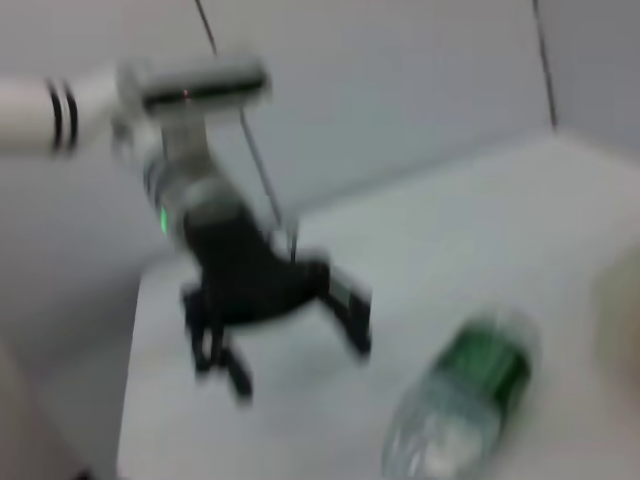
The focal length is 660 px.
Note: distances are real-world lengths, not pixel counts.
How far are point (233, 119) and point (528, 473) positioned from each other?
1.862 ft

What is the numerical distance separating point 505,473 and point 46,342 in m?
0.681

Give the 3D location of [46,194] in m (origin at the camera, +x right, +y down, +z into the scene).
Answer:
(-0.329, -0.054, 0.821)

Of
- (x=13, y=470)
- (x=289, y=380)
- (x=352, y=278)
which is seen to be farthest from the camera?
(x=13, y=470)

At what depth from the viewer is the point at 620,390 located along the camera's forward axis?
17.30 inches

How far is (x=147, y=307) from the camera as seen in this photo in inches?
30.50

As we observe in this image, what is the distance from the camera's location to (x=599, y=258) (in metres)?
0.592

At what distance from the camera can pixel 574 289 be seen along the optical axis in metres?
0.560

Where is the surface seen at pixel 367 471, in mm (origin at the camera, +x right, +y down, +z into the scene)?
(31, 154, 441)

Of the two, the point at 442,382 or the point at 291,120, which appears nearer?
the point at 442,382

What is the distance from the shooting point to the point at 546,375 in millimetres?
474

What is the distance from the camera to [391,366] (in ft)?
1.761

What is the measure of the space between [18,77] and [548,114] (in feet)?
2.185

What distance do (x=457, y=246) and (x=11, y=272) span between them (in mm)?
552

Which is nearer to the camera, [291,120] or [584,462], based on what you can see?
[584,462]

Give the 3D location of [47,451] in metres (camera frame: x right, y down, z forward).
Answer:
(-0.679, 0.530, 1.692)

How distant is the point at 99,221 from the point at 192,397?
35.1cm

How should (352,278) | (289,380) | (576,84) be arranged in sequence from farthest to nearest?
(576,84)
(352,278)
(289,380)

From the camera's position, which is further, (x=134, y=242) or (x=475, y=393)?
(x=134, y=242)

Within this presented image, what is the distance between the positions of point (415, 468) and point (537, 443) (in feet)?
0.300

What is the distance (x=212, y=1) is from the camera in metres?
0.775

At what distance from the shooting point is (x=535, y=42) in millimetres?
864

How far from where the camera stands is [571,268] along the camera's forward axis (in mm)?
592
